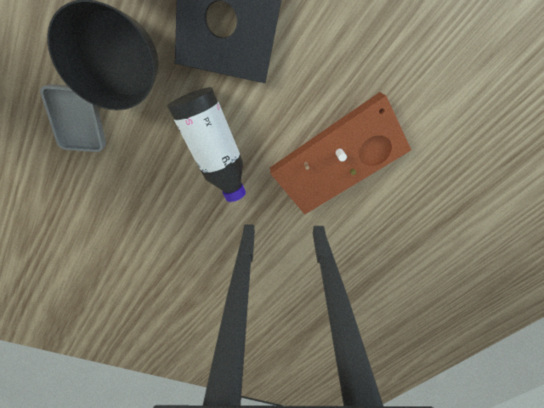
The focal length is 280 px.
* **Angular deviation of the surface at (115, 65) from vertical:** 90°
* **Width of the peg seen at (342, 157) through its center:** 1.0 cm
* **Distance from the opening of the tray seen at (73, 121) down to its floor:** 0.8 cm
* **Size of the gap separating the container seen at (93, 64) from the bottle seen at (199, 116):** 2.1 cm
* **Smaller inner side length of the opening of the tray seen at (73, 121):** 4.8 cm
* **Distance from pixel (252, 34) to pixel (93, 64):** 18.0 cm
